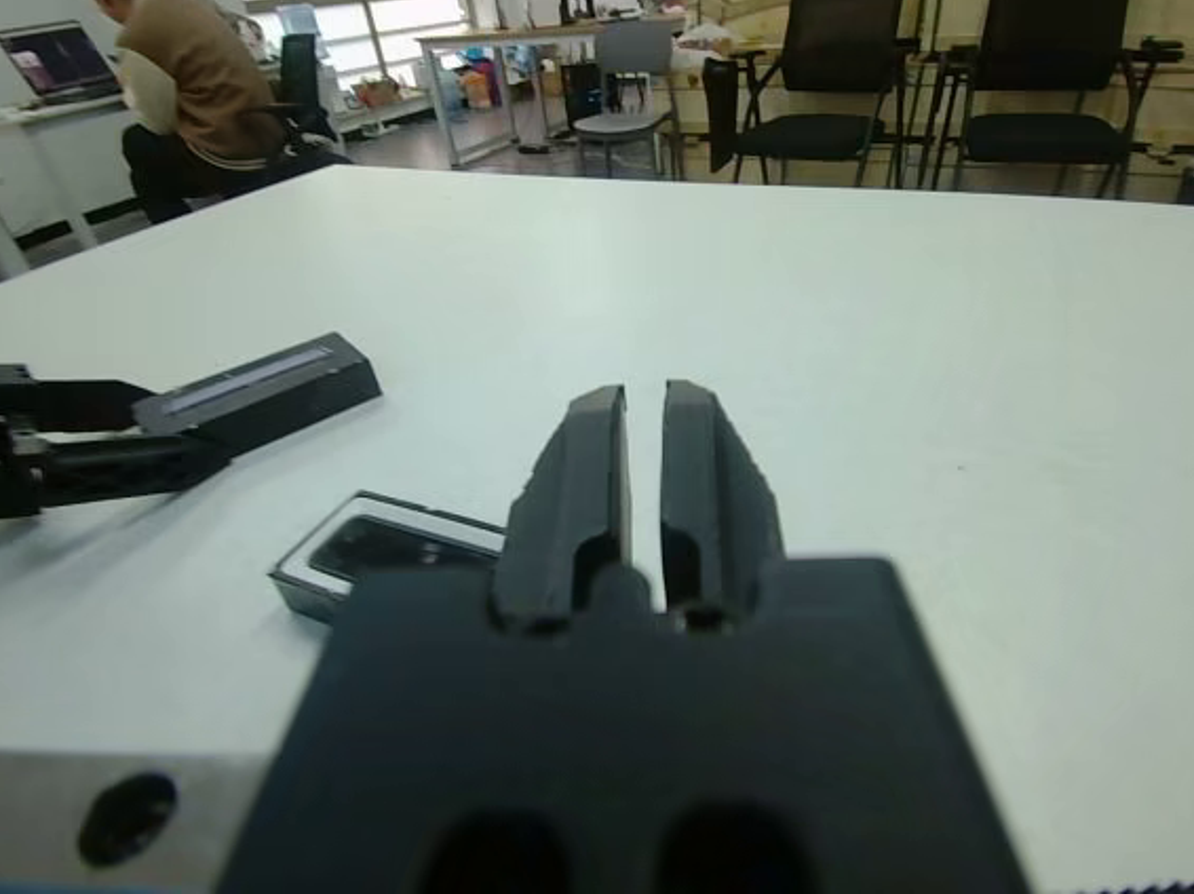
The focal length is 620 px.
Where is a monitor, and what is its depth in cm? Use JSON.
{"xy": [55, 55], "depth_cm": 207.5}
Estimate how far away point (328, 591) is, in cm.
22.3
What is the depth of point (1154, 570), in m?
0.230
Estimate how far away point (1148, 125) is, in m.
2.197
